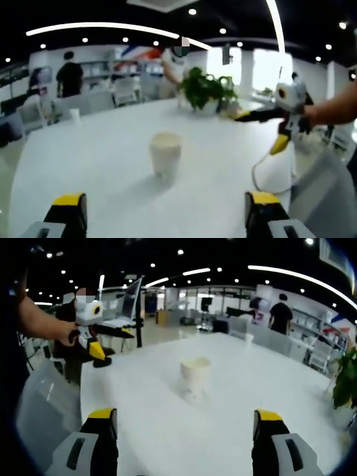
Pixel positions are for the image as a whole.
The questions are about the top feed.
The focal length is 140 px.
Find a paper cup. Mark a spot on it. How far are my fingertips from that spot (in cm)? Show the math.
Where the fingertips would meet: pixel (159, 189), depth ≈ 12.4 cm
Paper cup: pixel (165, 153), depth ≈ 28.1 cm
Forward = object depth − fingertip depth = 28.1 − 12.4 = 15.7 cm
Right of the fingertips ≈ 0.8 cm
Down from the fingertips ≈ -1.4 cm
Straight-line distance = √(forward² + right² + down²) = √(15.7² + 0.8² + (-1.4)²) = 15.8 cm
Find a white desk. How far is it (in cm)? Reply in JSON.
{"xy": [102, 190], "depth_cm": 29.8}
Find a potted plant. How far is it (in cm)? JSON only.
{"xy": [203, 89], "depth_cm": 77.3}
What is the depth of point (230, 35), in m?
3.53
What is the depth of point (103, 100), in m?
1.05
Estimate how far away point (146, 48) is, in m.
5.04
